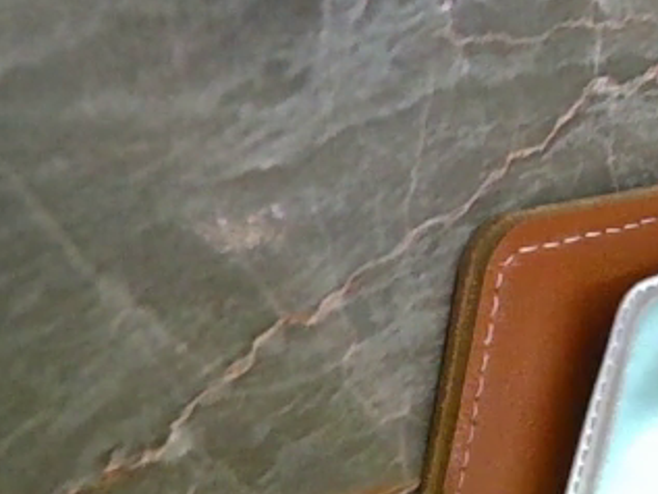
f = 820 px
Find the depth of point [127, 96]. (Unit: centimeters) Approximately 4.9cm.
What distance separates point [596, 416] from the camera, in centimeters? 8.7cm, roughly.
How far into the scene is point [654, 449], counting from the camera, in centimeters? Maybe 9.9cm.
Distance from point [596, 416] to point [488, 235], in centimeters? Close to 2.9cm.
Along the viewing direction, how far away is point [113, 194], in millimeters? 51mm from the camera.
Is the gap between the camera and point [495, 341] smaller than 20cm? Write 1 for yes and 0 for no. 1
